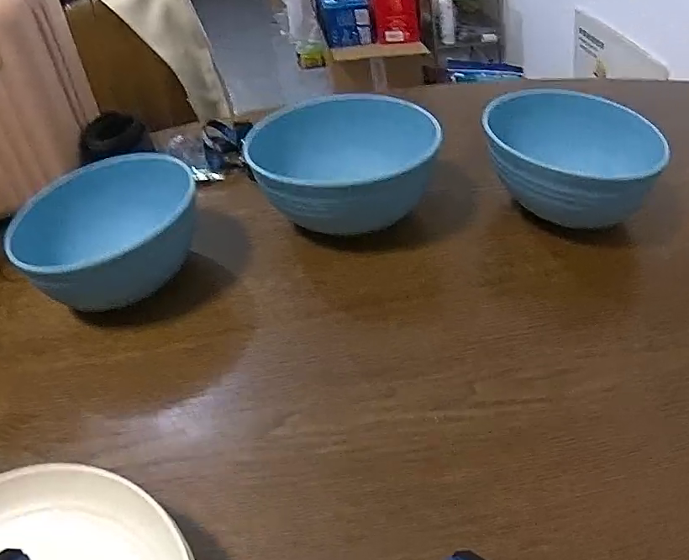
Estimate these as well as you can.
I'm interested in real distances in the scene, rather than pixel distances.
Any idea how far point (428, 66) is from point (334, 420)? No need to be exact.
Answer: approx 199 cm
What's the depth to point (521, 352)? No need to be exact.
Answer: Its depth is about 39 cm.
Answer this for the image: point (428, 66) closer to the camera than point (334, 420)?
Answer: No.
What's the z-distance of point (587, 299) from the camera? No need to be exact.
Answer: 42 cm.
Say how far point (587, 299) is from point (125, 49). No need to be exact.
Answer: Around 64 cm.
What distance separates point (125, 49) from the camera? No need to be exact.
Answer: Depth: 75 cm.
